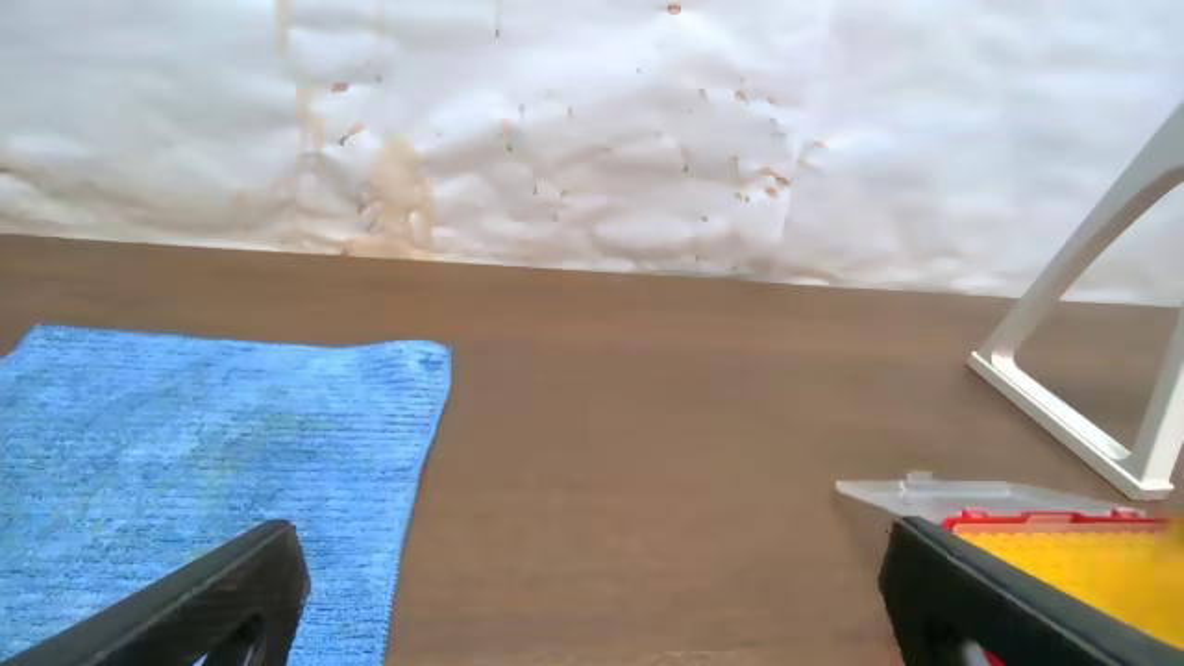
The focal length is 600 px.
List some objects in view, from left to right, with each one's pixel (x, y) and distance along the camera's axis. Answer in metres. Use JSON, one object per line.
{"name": "blue cloth", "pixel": [126, 459], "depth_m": 0.330}
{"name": "clear plastic lid", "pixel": [924, 494], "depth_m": 0.373}
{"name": "white plastic stand", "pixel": [1144, 470], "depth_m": 0.383}

